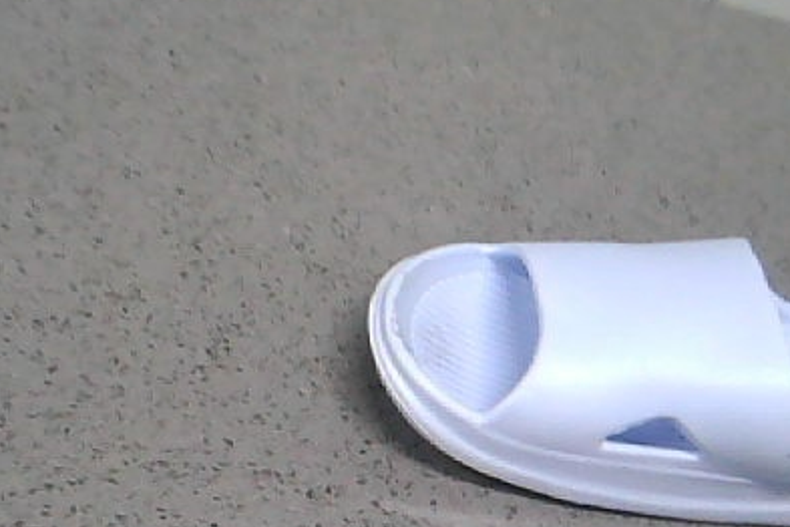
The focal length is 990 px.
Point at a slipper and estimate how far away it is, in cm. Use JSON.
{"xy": [614, 377], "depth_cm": 29.3}
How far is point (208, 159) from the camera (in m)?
0.375
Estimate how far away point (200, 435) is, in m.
0.293
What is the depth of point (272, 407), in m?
0.307
